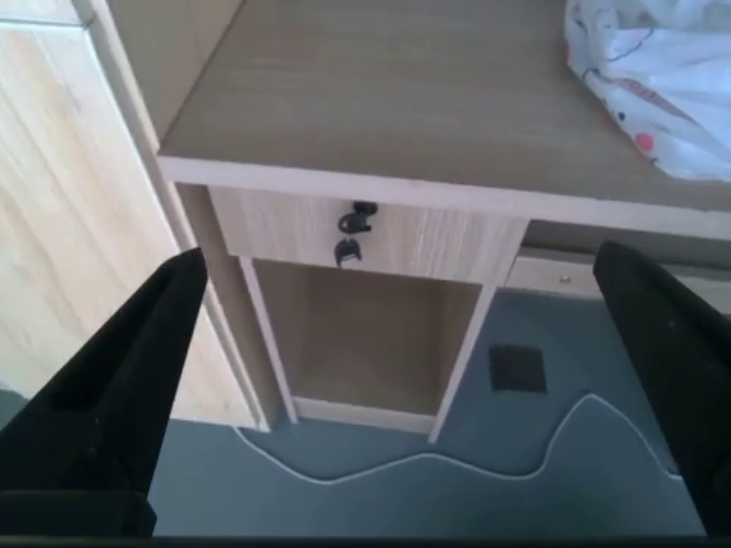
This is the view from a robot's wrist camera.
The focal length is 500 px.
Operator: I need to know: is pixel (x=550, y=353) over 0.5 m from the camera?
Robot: yes
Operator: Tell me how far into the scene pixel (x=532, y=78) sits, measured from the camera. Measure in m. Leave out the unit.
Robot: 0.481
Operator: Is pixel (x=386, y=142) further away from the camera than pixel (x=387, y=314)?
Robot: no
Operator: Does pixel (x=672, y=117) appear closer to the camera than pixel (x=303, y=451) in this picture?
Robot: yes
